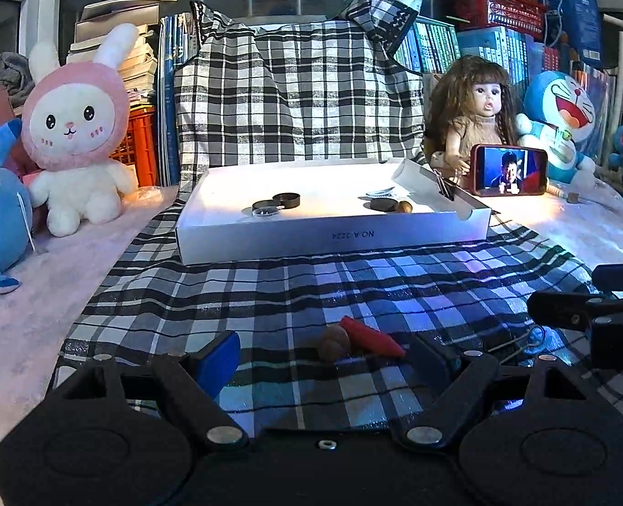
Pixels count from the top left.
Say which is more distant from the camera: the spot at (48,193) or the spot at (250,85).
spot at (250,85)
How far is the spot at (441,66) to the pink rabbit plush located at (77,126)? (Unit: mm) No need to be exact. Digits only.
660
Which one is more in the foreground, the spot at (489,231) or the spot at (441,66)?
spot at (489,231)
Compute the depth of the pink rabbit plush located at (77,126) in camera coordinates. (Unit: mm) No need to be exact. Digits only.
338
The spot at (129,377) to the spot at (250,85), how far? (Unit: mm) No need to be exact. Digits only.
482
